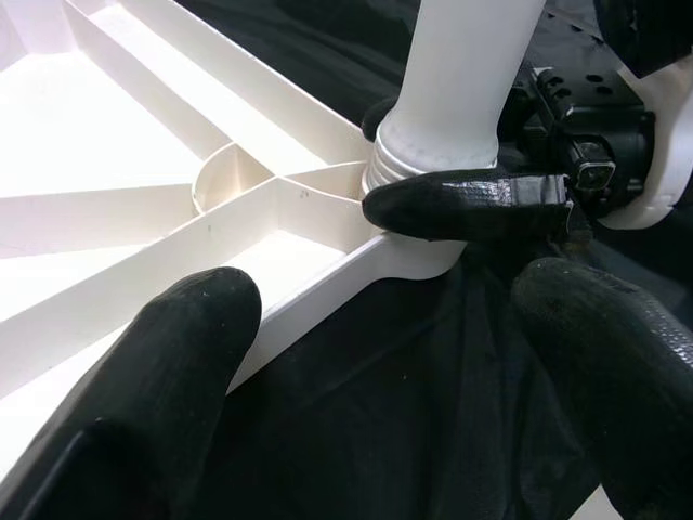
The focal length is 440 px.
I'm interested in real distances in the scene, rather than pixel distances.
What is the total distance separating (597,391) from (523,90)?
144 mm

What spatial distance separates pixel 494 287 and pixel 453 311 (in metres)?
0.025

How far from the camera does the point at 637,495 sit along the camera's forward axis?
0.062 meters

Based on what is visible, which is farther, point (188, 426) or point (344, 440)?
point (344, 440)

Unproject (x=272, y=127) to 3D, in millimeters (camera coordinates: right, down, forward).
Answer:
(-43, -73, 238)

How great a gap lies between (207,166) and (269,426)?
10.7 cm

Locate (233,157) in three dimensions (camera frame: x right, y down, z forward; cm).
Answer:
(-5.2, -4.6, 19.3)

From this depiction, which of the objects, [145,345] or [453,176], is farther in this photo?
[453,176]

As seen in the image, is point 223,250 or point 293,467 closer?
point 293,467

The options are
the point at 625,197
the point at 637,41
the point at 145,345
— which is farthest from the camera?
the point at 625,197

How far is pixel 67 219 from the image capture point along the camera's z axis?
0.536ft

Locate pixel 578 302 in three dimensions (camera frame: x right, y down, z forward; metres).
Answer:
(0.040, 0.007, 0.076)

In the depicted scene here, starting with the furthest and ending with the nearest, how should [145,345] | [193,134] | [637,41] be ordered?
[193,134]
[637,41]
[145,345]

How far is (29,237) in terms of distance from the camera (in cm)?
16.2

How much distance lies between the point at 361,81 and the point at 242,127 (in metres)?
0.092

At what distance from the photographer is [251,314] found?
9.2 cm

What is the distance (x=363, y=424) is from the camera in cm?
14.9

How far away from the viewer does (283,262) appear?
0.187 m

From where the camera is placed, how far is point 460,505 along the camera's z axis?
0.140m

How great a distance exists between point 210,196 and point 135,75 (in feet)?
0.339

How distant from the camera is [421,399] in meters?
0.157

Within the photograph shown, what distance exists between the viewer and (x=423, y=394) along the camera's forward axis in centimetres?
15.8

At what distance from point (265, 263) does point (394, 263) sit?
55 mm
